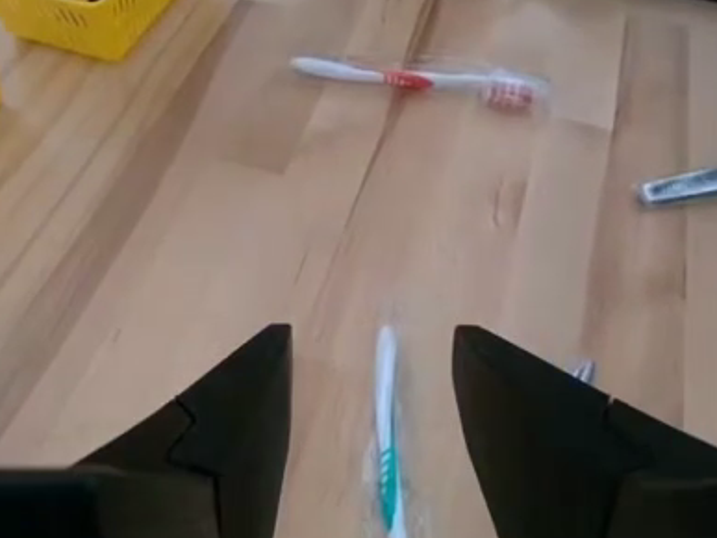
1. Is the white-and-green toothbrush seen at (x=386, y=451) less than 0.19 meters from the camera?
No.
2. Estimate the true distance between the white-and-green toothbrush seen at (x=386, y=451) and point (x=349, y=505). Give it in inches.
Approx. 1.1 inches.
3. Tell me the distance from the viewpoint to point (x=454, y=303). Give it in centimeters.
Approx. 31.7 centimeters.
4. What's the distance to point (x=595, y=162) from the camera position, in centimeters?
Approx. 37.4 centimeters.
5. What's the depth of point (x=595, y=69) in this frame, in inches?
Approx. 16.5 inches.
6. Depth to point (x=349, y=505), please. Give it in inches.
Approx. 10.3 inches.
